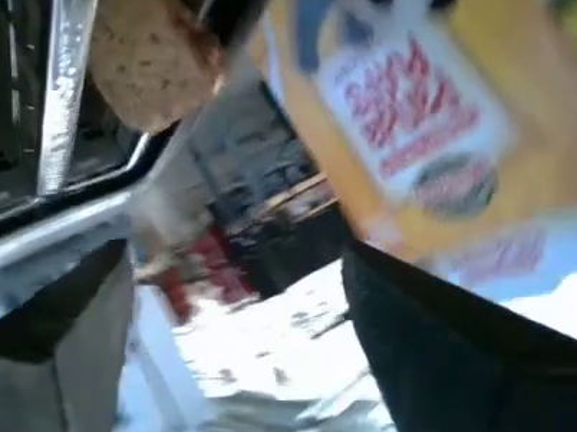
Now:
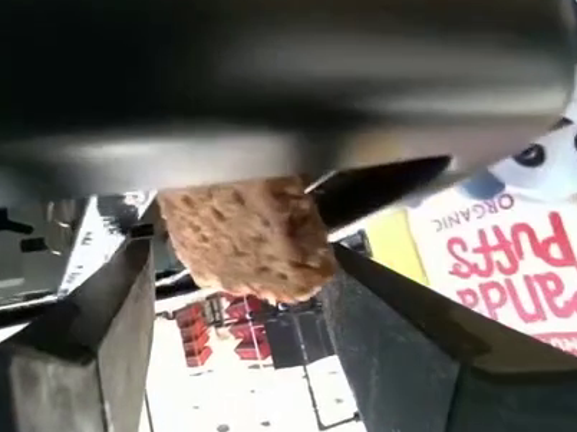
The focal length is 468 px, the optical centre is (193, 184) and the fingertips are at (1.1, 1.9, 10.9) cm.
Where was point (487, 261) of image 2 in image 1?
[376, 93]
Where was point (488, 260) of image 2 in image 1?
[377, 92]
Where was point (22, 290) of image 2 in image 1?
[8, 201]
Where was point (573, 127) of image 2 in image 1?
out of view
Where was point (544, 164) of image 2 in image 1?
[393, 0]
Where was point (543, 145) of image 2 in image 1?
out of view
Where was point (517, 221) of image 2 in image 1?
[388, 51]
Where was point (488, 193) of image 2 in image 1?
[363, 38]
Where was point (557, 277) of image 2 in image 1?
[425, 89]
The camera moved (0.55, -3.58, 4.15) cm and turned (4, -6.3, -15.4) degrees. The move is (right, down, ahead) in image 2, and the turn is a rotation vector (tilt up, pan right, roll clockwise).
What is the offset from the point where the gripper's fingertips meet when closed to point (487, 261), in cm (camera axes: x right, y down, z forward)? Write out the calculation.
Match in image 1: (376, 93)
Lens distortion: small
Without the rotation = (376, 93) rotated by (-4, 6.3, 15.4) degrees = (450, 183)
Disparity in y = 183 - 261 = -78 px
Pixels from centre = 183 - 184 = -1 px
Depth = (focal length * move down - pixels from centre * move ahead) / disparity = (468 * (-3.58) - (-1) * 4.15) / (-78) = (-1675.44 - (-4.15)) / (-78) = -1671.29 / (-78) = 21.4 cm
Right of the camera: about 13.6 cm
Down from the camera: about 3.6 cm
From the fingertips = (right, down, depth) - fingertips = (13.6, 3.6, 21.4) - (1.1, 1.9, 10.9) = (12.5, 1.7, 10.5) cm
Between the fingers? no
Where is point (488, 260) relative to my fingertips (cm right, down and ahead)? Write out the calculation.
Match in image 1: (377, 92)
Lens distortion: small
Without the rotation = (377, 92) rotated by (-4, 6.3, 15.4) degrees = (452, 183)
Disparity in y = 183 - 260 = -77 px
Pixels from centre = 183 - 184 = -1 px
Depth = (focal length * move down - pixels from centre * move ahead) / disparity = (468 * (-3.58) - (-1) * 4.15) / (-77) = (-1675.44 - (-4.15)) / (-77) = -1671.29 / (-77) = 21.7 cm
Right of the camera: about 13.8 cm
Down from the camera: about 3.6 cm
From the fingertips = (right, down, depth) - fingertips = (13.8, 3.6, 21.7) - (1.1, 1.9, 10.9) = (12.7, 1.7, 10.8) cm
Between the fingers? no
